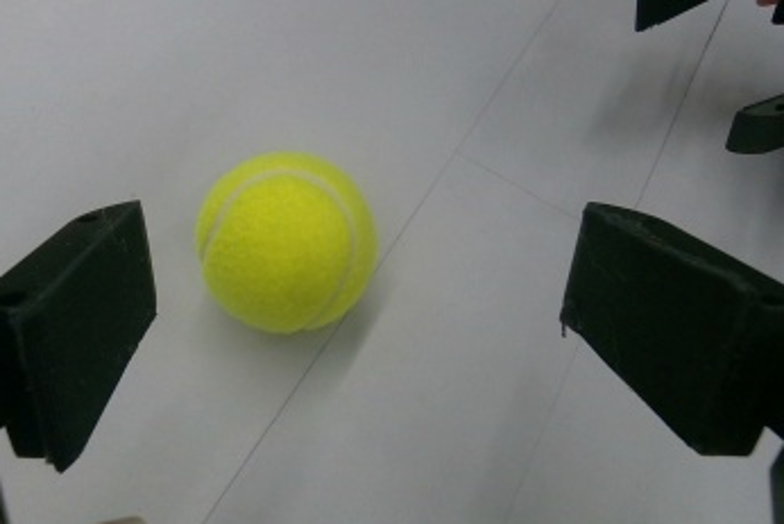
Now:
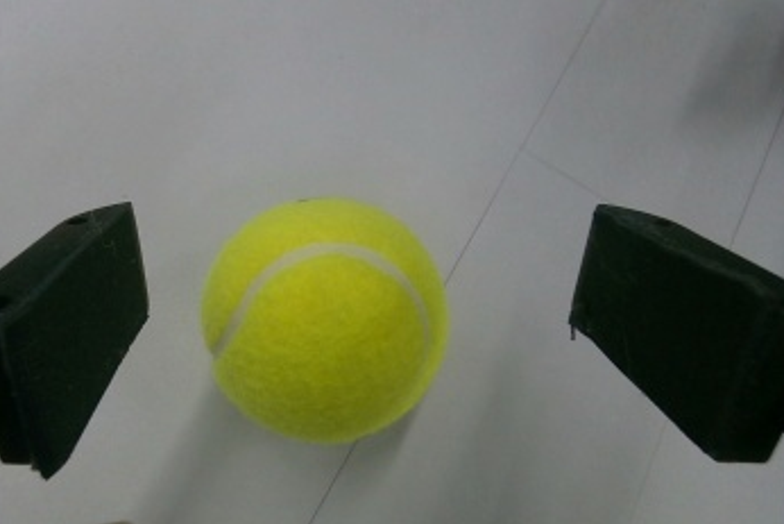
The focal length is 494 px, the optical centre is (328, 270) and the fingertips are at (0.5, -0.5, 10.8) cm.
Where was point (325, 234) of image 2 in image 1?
[291, 165]
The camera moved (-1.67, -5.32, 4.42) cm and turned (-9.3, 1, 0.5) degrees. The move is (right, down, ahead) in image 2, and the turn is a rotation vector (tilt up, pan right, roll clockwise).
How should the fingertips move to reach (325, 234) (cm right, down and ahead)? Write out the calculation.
Match in image 1: (291, 165)
Lens distortion: small
Corrected for the turn = (291, 165) rotated by (9.3, -1, -0.5) degrees = (279, 78)
Shift in y = 78 − 234 = -156 px
Pixels from centre = 78 − 270 = -192 px
Depth = (focal length × move down − pixels from centre × move ahead) / shift = (494 × (-5.32) − (-192) × 4.42) / (-156) = (-2628.08 − (-848.64)) / (-156) = -1779.44 / (-156) = 11.4 cm
Right of the camera = (x − centre x) × depth / focal length = (325 − 328) × 11.4 / 494 = -0.1 cm
Down from the camera = (y − centre y) × depth / focal length = (234 − 270) × 11.4 / 494 = -0.8 cm
From the fingertips = (right, down, depth) − fingertips = (-0.1, -0.8, 11.4) − (0.5, -0.5, 10.8) = (-0.6, -0.3, 0.6) cm
Between the fingers? maybe
